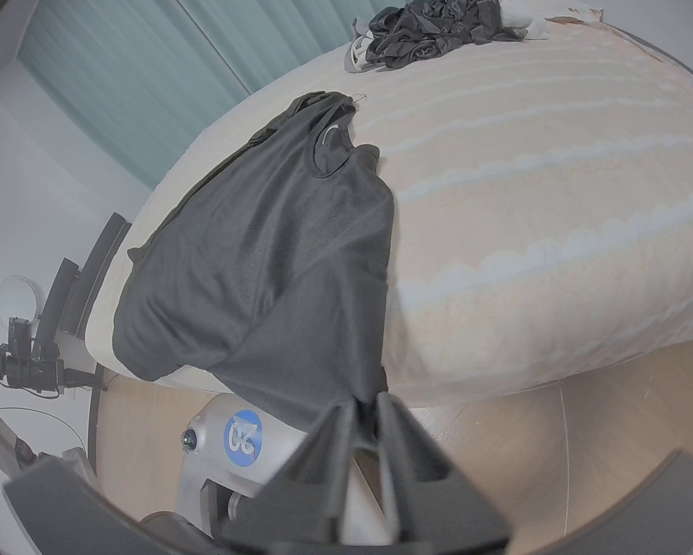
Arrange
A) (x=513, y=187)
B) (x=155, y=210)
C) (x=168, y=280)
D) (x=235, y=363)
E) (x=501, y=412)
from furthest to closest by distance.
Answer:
(x=155, y=210), (x=501, y=412), (x=168, y=280), (x=235, y=363), (x=513, y=187)

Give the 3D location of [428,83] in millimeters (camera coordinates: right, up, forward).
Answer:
(114, 279, 249)

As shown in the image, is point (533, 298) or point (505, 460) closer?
point (533, 298)

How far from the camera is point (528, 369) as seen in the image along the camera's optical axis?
0.118 m

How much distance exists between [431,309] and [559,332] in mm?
82

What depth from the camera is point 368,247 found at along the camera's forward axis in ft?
0.449

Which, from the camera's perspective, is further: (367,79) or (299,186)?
(367,79)

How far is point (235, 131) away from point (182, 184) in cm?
22.9

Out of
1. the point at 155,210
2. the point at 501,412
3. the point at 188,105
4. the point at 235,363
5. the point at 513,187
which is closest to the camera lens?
the point at 513,187

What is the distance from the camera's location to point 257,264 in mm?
193

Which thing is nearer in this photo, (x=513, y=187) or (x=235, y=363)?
(x=513, y=187)

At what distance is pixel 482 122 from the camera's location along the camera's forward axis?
6.64 inches

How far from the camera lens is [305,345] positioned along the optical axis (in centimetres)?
13.3

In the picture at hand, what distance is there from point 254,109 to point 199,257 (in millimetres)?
724

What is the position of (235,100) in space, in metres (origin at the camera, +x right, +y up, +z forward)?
(-0.851, 1.320, 1.335)

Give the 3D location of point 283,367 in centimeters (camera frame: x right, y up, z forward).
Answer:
(-4.1, -5.8, 13.9)

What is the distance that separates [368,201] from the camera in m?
0.164

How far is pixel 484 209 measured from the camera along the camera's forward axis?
130mm

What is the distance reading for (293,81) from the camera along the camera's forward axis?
0.667 metres

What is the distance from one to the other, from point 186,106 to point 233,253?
2.087 meters

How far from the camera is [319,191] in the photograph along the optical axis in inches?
8.05

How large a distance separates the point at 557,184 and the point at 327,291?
0.567 feet

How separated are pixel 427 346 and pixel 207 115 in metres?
2.202
